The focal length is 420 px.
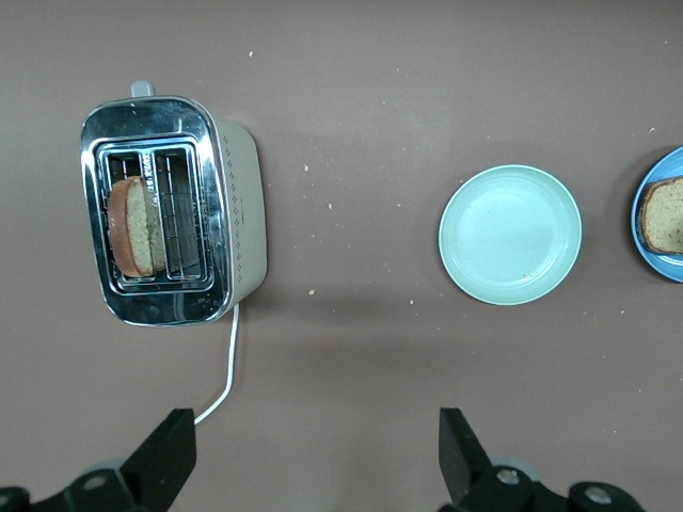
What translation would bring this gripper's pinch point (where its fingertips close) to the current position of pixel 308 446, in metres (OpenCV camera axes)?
(-0.048, 0.239, 0.503)

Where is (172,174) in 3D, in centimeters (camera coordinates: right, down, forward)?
(-19.9, -9.9, 47.4)

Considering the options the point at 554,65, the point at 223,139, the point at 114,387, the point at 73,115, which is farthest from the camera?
the point at 114,387

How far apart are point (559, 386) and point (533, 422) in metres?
0.071

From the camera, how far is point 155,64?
0.592 m

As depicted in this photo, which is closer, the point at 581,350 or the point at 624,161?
the point at 624,161

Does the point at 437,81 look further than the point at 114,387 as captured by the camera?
No

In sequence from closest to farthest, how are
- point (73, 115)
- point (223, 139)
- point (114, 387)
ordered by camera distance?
point (223, 139), point (73, 115), point (114, 387)

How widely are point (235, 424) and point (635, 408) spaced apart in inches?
24.59

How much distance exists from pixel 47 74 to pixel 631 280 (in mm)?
907

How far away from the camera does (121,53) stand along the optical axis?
1.942ft

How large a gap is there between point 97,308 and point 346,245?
0.410 metres

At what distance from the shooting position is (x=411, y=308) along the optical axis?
62.3 centimetres

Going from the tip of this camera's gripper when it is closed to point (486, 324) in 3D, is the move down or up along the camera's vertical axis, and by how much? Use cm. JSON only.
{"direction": "down", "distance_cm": 3.4}

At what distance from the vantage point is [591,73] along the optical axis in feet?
1.838

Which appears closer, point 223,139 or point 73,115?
point 223,139

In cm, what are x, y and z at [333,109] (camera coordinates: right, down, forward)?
(-1.6, -21.5, 58.7)

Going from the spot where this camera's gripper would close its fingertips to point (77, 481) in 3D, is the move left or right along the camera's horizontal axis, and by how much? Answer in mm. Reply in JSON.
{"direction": "left", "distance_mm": 58}

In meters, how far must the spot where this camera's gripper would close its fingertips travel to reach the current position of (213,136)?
0.351

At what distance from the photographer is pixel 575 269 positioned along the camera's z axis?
601mm

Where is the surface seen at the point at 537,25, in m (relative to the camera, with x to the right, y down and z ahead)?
(0.260, -0.320, 0.555)

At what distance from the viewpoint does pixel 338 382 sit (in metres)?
0.647

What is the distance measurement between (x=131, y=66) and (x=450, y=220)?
511mm

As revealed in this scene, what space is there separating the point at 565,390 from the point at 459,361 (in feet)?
0.552

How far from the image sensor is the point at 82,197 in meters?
0.628

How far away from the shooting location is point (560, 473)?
2.128 feet

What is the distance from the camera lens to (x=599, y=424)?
63.3 cm
